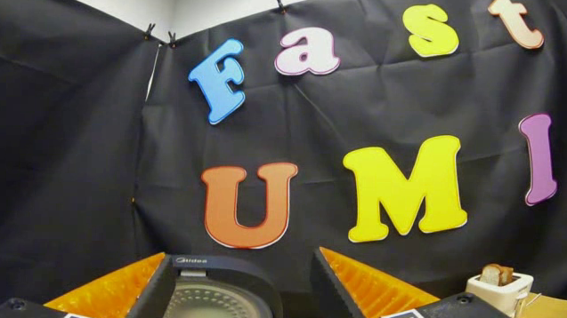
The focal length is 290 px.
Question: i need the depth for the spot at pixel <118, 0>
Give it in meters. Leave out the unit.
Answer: 1.058

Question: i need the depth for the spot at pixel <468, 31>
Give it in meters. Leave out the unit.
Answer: 0.645

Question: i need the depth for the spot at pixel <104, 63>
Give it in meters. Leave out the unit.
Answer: 0.817

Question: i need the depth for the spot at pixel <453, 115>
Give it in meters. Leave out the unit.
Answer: 0.658

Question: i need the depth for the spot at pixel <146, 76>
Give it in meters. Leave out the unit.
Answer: 0.990

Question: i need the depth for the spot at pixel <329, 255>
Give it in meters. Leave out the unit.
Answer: 0.145

